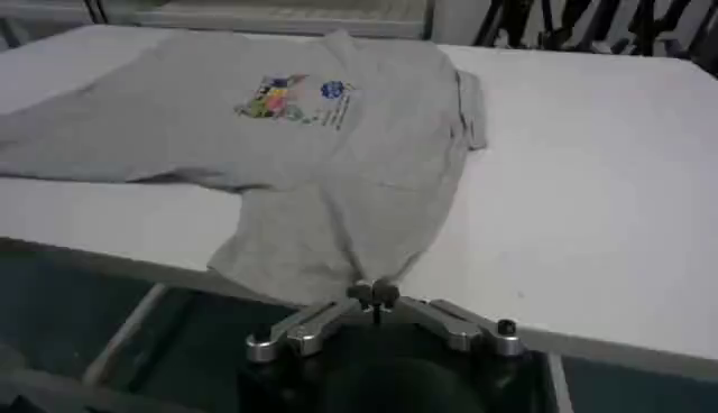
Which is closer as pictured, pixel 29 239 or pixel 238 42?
pixel 29 239

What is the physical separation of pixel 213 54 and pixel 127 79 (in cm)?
14.8

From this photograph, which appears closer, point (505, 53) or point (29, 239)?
point (29, 239)

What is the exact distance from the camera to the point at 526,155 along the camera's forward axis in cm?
40.7

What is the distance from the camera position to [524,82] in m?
0.56

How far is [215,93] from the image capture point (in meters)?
0.53

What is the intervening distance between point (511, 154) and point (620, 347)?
0.743 feet

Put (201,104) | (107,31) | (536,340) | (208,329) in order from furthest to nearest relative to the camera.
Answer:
1. (208,329)
2. (107,31)
3. (201,104)
4. (536,340)

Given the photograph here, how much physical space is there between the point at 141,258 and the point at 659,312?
38.9 cm

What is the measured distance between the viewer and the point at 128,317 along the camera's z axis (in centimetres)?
107.7

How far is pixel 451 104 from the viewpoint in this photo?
0.50 metres

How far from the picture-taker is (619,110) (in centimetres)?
48.8

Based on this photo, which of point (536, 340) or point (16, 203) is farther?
point (16, 203)

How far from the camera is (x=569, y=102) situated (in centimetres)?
50.5

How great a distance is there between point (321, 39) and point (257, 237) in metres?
0.53

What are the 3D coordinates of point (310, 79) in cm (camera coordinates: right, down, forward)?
(-8.1, -20.4, 56.4)

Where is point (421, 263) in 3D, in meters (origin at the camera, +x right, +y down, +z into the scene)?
(0.045, 0.039, 0.294)

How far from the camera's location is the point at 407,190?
35.9 cm

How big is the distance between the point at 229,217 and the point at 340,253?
4.35 inches

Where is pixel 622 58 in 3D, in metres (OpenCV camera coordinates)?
(0.443, -0.265, 0.629)

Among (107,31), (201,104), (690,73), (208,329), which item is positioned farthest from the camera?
(208,329)

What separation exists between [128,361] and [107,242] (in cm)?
88.2

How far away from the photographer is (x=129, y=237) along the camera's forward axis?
1.031ft
